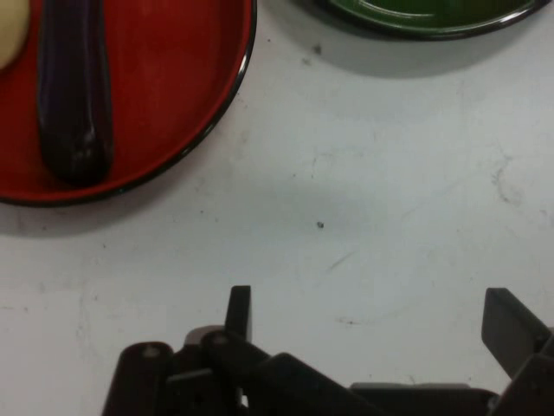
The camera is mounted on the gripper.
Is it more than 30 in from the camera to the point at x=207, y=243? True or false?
False
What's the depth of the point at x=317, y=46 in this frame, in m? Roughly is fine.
The point at x=317, y=46 sits about 0.35 m away.
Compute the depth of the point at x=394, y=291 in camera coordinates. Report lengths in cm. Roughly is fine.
31 cm, roughly.
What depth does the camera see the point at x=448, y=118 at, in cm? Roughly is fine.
Around 33 cm.
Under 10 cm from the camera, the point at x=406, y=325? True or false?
False
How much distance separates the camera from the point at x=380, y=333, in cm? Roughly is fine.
Looks like 31 cm.
